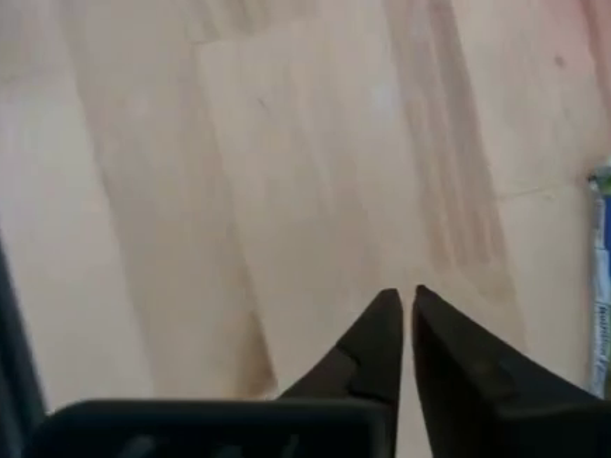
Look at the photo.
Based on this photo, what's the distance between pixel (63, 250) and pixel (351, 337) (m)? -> 0.132 metres
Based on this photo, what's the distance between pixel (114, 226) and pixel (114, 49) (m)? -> 0.060 metres
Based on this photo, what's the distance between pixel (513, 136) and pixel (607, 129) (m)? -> 0.032 metres
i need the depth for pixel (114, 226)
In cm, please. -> 16.7 centimetres
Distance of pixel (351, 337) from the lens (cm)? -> 7.7 centimetres
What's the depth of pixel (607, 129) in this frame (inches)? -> 5.5 inches
